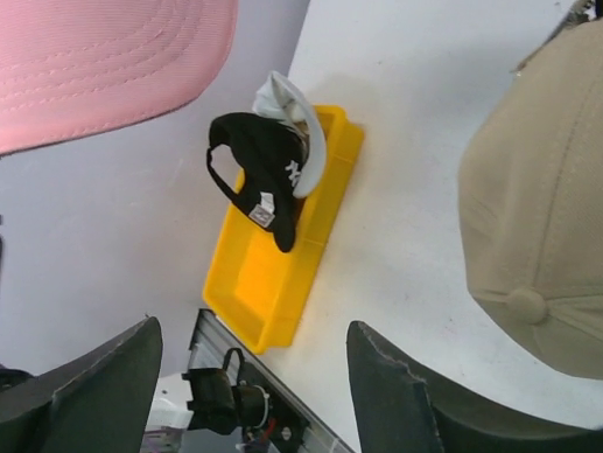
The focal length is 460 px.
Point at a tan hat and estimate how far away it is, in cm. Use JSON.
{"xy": [554, 168], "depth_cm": 17.7}
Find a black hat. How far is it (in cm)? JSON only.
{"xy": [266, 147], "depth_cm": 66.8}
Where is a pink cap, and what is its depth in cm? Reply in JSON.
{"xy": [28, 69], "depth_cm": 16.6}
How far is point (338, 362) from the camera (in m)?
0.624
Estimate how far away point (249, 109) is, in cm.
90.0
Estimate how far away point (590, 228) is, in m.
0.168
